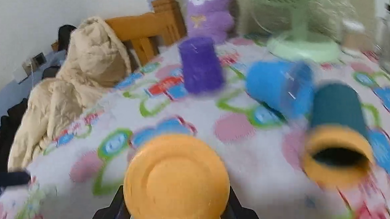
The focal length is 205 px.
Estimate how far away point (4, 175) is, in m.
0.144
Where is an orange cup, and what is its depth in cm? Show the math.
Pixel: (175, 189)
Edge pixels: (129, 162), (223, 211)
Apparent span = √((223 − 129)² + (211 − 162)²) = 106 px
Physical span ≈ 5.5 cm
Depth = focal length × physical span ÷ apparent span = 205 × 5.5 ÷ 106 = 10.6 cm
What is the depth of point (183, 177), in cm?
10.0
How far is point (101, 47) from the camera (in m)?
0.665
